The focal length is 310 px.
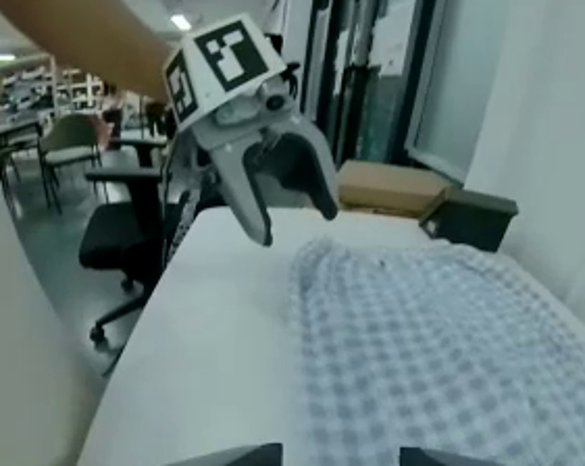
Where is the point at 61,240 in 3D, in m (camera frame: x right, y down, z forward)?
(-1.633, -0.007, 2.047)

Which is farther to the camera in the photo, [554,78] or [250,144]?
[554,78]

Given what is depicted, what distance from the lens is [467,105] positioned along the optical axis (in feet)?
3.832

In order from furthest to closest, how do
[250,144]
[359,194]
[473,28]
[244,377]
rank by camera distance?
1. [473,28]
2. [359,194]
3. [250,144]
4. [244,377]

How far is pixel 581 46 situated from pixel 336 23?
2.761 metres

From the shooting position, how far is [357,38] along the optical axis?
83.42 inches

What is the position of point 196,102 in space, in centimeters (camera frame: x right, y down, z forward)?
(-7.6, -10.4, 24.9)

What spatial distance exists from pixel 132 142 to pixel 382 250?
1.248 meters

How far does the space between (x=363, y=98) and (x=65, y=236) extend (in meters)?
2.310

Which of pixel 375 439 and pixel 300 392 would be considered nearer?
pixel 375 439

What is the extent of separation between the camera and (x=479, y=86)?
42.79 inches

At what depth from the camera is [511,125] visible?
0.570m

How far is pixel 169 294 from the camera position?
34.3cm

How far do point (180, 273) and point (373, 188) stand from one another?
482mm

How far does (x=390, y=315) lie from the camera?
333 mm

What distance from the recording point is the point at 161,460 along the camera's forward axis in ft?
0.555

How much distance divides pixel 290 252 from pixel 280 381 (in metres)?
0.238

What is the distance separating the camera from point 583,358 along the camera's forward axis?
0.886ft

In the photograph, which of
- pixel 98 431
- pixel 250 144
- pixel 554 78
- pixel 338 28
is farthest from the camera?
pixel 338 28

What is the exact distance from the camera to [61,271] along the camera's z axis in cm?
170.0

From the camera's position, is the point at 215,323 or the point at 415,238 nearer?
the point at 215,323

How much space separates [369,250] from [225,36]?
34.2 cm

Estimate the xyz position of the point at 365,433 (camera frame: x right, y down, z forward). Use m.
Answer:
(0.050, 0.145, 0.193)
